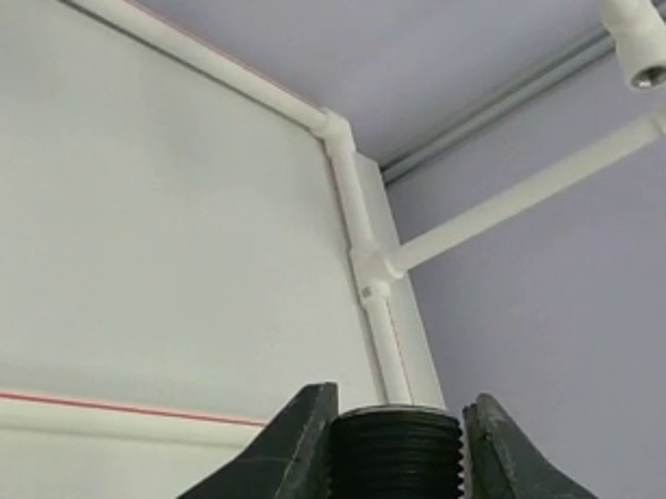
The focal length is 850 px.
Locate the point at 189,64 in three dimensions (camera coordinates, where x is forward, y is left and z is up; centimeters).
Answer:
(84.3, 13.7, 17.8)

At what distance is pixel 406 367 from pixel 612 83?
401 mm

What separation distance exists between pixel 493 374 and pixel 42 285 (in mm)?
553

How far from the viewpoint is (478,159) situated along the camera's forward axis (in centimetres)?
105.4

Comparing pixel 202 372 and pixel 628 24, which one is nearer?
pixel 628 24

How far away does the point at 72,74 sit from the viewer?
707 mm

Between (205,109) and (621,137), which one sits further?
(205,109)

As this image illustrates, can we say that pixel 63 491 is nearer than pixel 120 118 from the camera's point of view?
Yes

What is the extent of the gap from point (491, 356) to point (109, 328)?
50.3 centimetres

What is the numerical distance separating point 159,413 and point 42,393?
78 millimetres

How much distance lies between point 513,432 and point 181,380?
0.548m

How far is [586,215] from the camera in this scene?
94.0cm

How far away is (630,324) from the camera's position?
2.876 feet

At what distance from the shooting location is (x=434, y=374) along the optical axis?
959 millimetres

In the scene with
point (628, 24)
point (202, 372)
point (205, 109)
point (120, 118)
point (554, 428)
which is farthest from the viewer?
point (554, 428)

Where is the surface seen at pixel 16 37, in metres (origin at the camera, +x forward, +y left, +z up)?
(0.678, 0.242, 0.161)

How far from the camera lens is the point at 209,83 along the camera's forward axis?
85.8 cm

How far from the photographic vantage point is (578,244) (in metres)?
0.939

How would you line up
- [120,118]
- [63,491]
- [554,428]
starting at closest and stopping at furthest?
[63,491]
[120,118]
[554,428]

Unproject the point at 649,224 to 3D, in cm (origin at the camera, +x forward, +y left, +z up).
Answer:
(89.2, -34.0, 2.7)

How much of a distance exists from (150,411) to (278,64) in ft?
1.524

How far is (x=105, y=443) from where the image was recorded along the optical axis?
0.560 metres

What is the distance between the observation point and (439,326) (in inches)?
40.50
